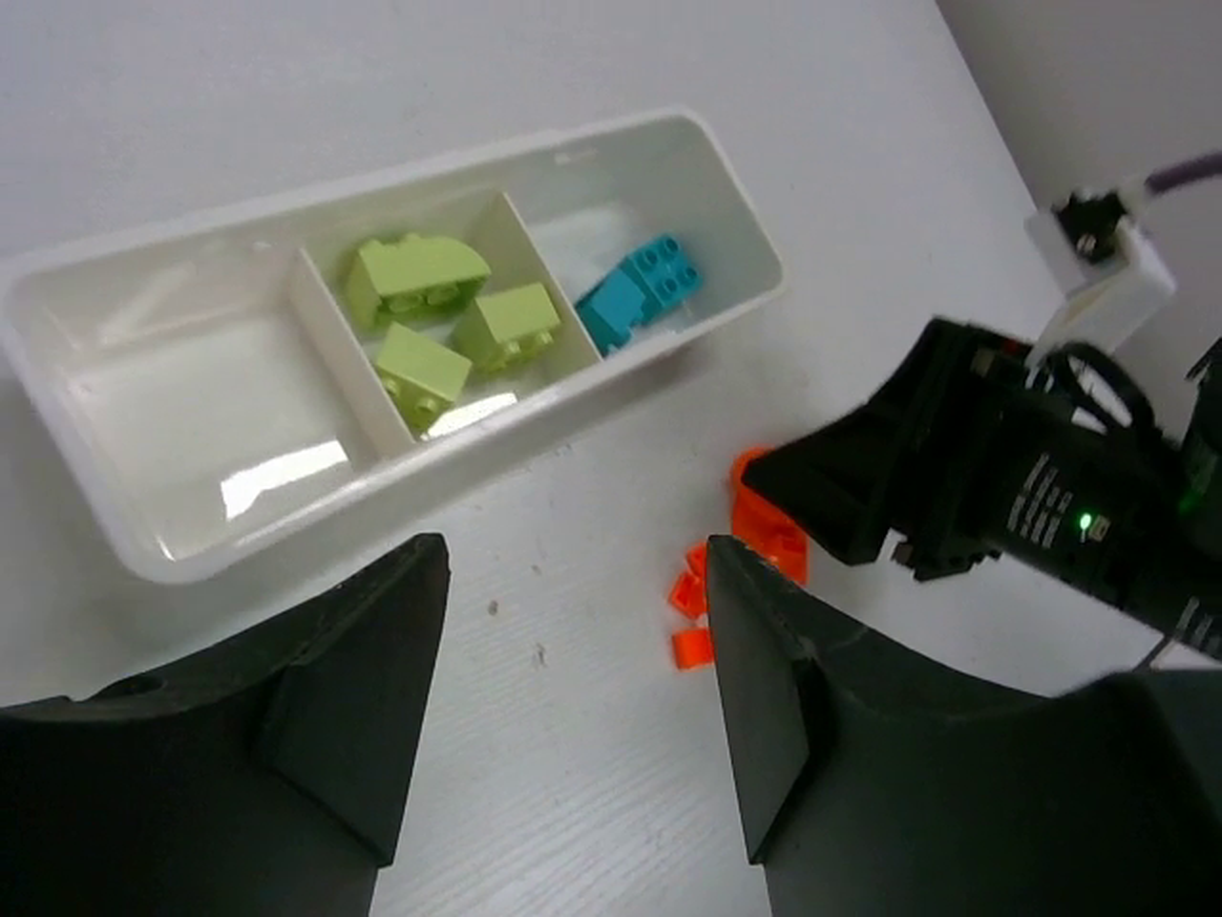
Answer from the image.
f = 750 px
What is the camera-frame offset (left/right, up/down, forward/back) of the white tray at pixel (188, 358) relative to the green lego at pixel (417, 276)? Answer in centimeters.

left: 7.8 cm, down: 3.2 cm, back: 1.4 cm

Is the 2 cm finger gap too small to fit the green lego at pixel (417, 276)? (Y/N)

Y

